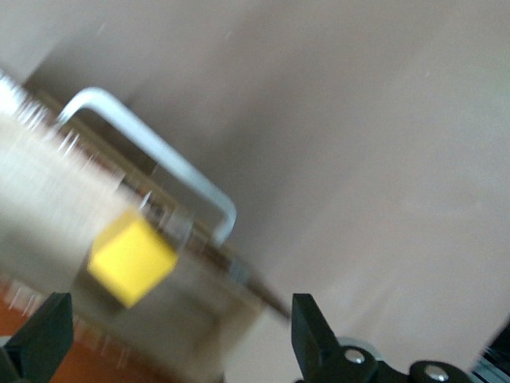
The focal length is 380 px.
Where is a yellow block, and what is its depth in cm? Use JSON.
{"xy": [130, 258], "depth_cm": 29.2}
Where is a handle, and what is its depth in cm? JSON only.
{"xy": [97, 100], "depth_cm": 27.8}
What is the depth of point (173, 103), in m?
0.444
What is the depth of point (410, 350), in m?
0.608
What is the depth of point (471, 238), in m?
0.594
